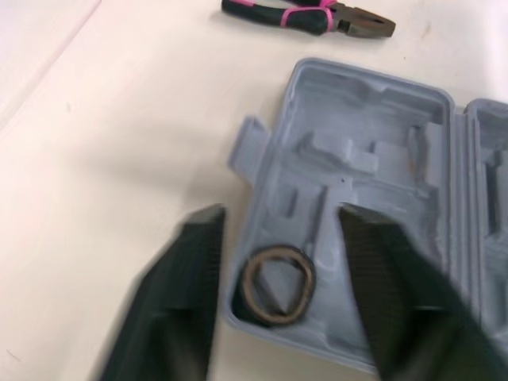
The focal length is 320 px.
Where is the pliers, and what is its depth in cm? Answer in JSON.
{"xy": [316, 17], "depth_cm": 27.1}
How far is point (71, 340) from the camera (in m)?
0.16
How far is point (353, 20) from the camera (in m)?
0.27
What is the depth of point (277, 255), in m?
0.17
